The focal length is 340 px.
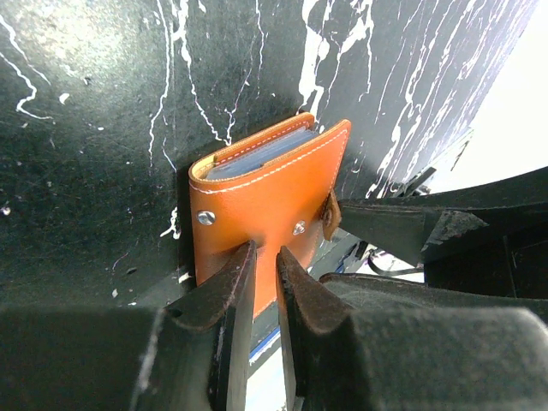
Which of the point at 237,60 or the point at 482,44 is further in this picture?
the point at 482,44

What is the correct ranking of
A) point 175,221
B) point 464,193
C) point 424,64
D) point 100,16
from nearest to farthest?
point 100,16 < point 175,221 < point 464,193 < point 424,64

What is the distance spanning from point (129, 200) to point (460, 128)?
0.547 m

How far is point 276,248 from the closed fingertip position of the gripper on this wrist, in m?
0.017

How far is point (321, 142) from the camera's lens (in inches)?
5.34

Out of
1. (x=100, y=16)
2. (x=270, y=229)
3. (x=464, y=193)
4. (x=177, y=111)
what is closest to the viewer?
(x=100, y=16)

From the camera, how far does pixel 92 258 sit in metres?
0.102

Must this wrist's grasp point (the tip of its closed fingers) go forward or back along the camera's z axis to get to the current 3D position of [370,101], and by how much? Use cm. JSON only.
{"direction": "forward", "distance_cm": 4.9}

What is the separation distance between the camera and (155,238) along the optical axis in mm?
120

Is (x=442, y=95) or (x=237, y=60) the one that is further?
(x=442, y=95)

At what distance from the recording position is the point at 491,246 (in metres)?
0.175

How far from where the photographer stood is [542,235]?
15.8 centimetres

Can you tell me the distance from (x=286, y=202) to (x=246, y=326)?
5.3 cm

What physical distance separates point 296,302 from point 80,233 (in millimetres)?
63

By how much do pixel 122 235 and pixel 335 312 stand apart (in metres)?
0.071

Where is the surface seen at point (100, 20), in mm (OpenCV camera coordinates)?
(-35, -40, 70)

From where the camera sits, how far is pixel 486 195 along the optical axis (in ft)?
0.533

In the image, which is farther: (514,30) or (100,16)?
(514,30)

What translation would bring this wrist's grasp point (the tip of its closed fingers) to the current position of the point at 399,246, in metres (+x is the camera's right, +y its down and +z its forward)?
(0.077, 0.003, 0.043)

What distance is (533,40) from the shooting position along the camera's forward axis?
0.498 meters

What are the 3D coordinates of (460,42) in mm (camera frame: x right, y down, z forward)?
(159, -137, 274)

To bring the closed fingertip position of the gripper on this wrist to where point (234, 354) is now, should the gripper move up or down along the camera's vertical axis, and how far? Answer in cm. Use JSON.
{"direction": "down", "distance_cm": 1.7}

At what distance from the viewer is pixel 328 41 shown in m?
0.135

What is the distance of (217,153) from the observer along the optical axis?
118 millimetres

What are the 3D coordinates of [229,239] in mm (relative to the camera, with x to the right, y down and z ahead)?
(-15, 12, 129)

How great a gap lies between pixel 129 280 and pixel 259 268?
6.2 centimetres

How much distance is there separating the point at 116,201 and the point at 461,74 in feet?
1.188
